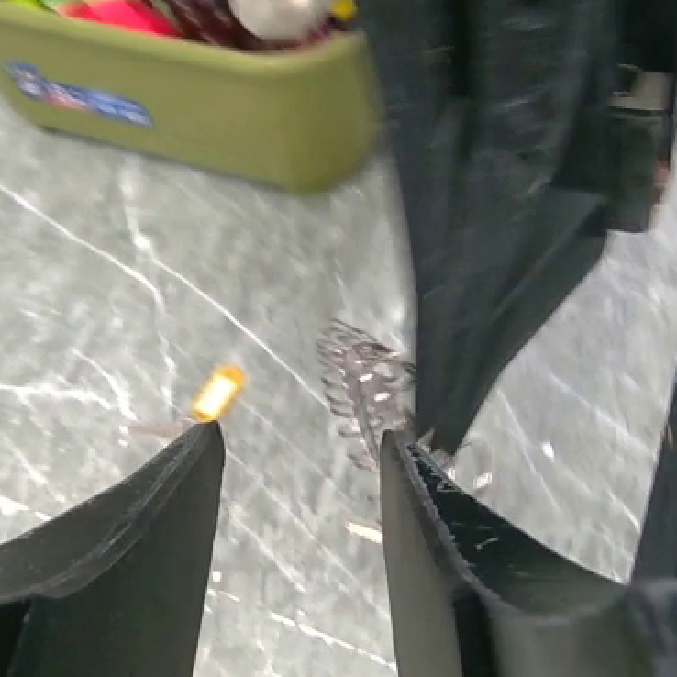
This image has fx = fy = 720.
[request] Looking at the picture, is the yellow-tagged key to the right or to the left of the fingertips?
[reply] left
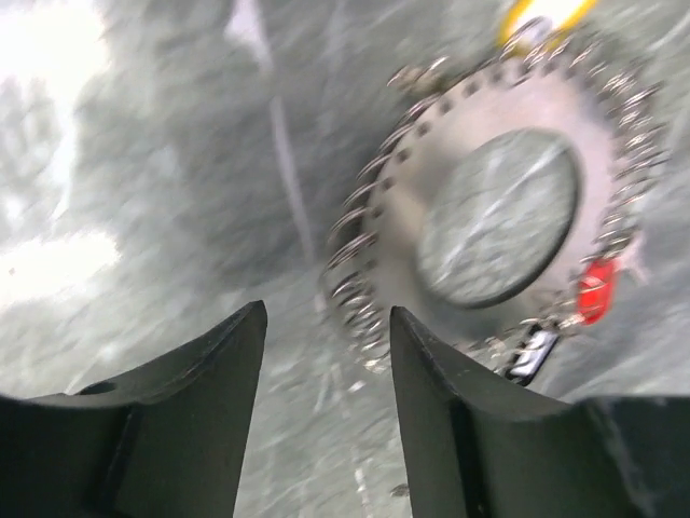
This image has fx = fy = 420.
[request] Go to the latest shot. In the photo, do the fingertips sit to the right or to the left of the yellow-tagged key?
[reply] left
